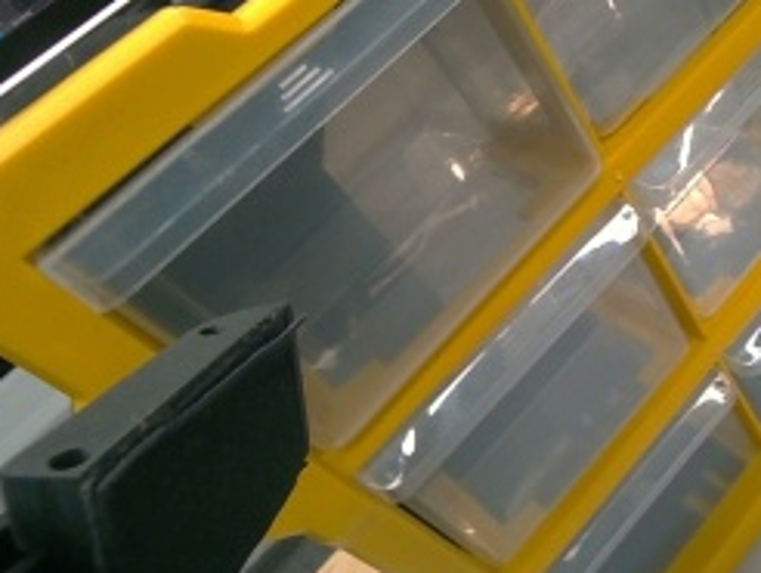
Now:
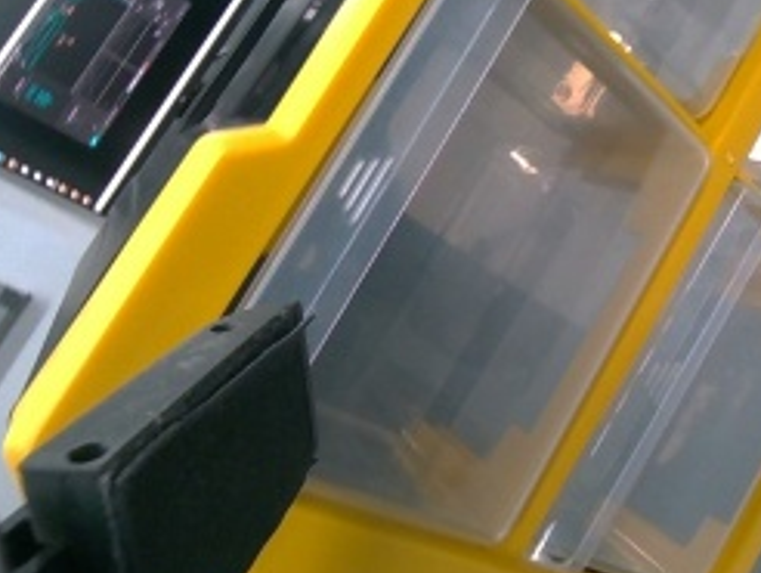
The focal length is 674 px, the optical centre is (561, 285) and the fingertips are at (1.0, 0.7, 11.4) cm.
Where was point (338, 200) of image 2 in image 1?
[278, 90]
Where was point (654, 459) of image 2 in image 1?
[488, 435]
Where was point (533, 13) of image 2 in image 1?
[488, 14]
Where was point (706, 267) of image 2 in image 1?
[578, 262]
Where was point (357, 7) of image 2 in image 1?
out of view
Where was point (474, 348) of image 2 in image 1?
[354, 293]
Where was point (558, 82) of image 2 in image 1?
[499, 90]
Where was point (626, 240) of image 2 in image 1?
[513, 222]
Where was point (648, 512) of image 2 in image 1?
[475, 491]
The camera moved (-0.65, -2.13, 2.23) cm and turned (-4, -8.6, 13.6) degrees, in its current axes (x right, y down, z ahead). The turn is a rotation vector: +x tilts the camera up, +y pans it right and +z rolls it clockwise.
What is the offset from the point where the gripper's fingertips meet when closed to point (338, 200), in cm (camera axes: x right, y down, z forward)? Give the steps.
Same point in image 1: (278, 90)
Lens distortion: small
Corrected for the turn = (278, 90) rotated by (4, 8.6, -13.6) degrees = (345, 109)
Shift in y = 109 - 200 = -91 px
Pixels from centre = 109 - 285 = -176 px
Depth = (focal length * move down - pixels from centre * move ahead) / shift = (674 * (-2.13) - (-176) * 2.23) / (-91) = (-1435.62 - (-392.48)) / (-91) = -1043.14 / (-91) = 11.5 cm
Right of the camera = (x - centre x) * depth / focal length = (338 - 561) * 11.5 / 674 = -3.8 cm
Down from the camera = (y - centre y) * depth / focal length = (200 - 285) * 11.5 / 674 = -1.5 cm
From the fingertips = (right, down, depth) - fingertips = (-3.8, -1.5, 11.5) - (1.0, 0.7, 11.4) = (-4.8, -2.2, 0.1) cm
Is that point where the fingertips would close? no
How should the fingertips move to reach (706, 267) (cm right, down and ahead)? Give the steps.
Same point in image 1: (578, 262)
Lens distortion: small
Corrected for the turn = (578, 262) rotated by (4, 8.6, -13.6) degrees = (668, 199)
Shift in y = 199 - 267 = -68 px
Pixels from centre = 199 - 285 = -86 px
Depth = (focal length * move down - pixels from centre * move ahead) / shift = (674 * (-2.13) - (-86) * 2.23) / (-68) = (-1435.62 - (-191.78)) / (-68) = -1243.84 / (-68) = 18.3 cm
Right of the camera = (x - centre x) * depth / focal length = (706 - 561) * 18.3 / 674 = 3.9 cm
Down from the camera = (y - centre y) * depth / focal length = (267 - 285) * 18.3 / 674 = -0.5 cm
From the fingertips = (right, down, depth) - fingertips = (3.9, -0.5, 18.3) - (1.0, 0.7, 11.4) = (2.9, -1.2, 6.9) cm
Is that point where the fingertips would close? no
